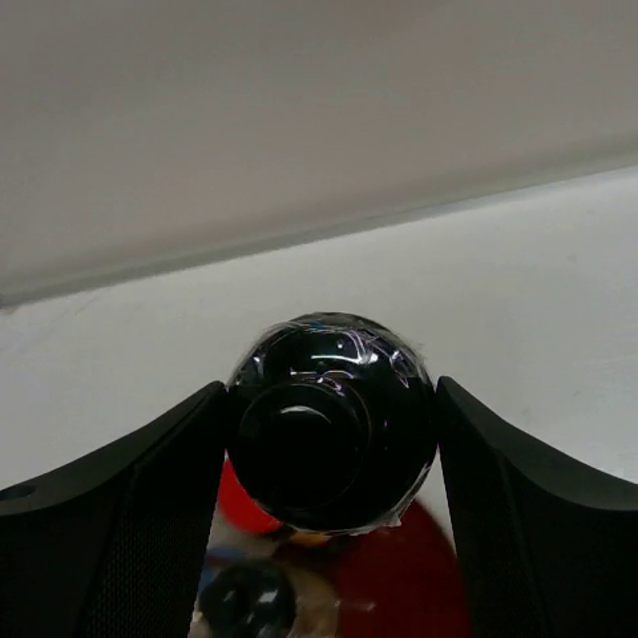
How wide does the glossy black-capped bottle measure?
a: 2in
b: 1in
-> a
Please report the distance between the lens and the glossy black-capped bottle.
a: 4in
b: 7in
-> a
